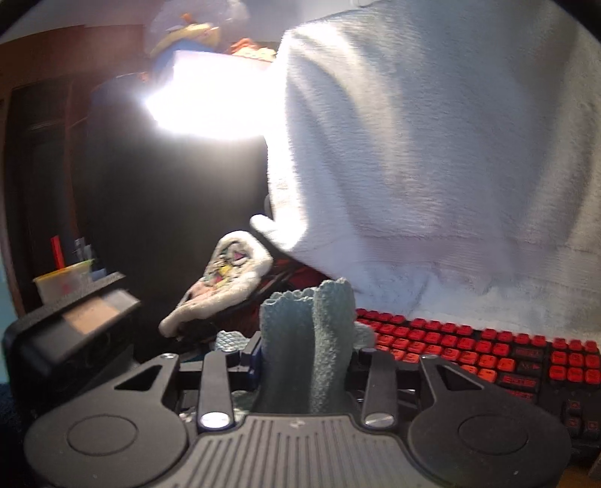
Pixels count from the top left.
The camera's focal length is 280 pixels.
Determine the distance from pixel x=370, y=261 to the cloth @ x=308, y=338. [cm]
27.8 cm.
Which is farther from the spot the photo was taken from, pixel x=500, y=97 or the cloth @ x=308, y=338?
Pixel x=500, y=97.
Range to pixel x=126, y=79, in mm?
322 mm.
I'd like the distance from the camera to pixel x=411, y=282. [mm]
334 mm.
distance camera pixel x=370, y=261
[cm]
36.4 cm.
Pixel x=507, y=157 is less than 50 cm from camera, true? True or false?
True.
